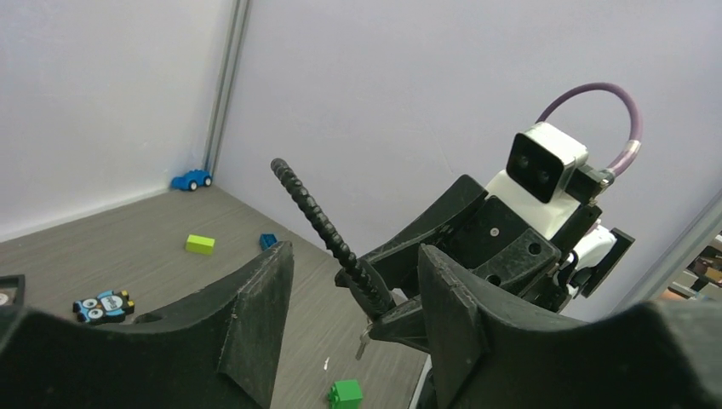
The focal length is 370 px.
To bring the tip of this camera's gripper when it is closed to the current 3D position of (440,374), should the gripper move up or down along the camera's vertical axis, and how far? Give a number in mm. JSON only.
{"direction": "down", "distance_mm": 32}

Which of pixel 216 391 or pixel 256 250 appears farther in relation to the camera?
pixel 256 250

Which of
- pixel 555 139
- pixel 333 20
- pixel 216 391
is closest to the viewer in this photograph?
pixel 216 391

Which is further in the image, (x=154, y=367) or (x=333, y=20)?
(x=333, y=20)

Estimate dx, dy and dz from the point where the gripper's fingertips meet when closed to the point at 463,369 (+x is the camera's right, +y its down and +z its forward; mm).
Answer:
(27, 20, -64)

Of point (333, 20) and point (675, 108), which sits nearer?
point (675, 108)

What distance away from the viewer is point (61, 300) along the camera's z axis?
1.815ft

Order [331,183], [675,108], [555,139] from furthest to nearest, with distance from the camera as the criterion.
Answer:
[331,183]
[675,108]
[555,139]

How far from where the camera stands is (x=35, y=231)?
0.647m

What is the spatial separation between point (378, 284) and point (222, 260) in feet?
2.033

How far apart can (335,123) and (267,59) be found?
0.228m

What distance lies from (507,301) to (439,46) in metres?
0.721

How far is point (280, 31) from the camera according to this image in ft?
2.733

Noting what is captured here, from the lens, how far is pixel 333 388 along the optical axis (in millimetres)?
561

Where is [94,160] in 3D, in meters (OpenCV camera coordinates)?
(-0.524, -0.088, 0.716)

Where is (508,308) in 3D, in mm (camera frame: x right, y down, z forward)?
(33, 23, 81)

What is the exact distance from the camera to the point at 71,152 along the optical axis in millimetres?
667

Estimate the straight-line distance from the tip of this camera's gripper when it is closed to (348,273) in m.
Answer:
0.061

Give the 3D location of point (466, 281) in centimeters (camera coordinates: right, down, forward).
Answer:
(2.9, 2.1, 10.0)

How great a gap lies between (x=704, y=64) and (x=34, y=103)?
106.5 centimetres

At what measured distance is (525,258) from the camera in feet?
0.736

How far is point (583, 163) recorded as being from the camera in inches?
9.25

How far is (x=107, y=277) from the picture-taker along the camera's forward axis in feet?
2.028

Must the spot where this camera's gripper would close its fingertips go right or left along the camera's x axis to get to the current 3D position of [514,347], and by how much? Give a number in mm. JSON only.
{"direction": "right", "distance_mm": 28}

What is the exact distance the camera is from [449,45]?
0.708m

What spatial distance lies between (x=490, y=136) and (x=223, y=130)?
26.36 inches

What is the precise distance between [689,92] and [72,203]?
3.673 feet
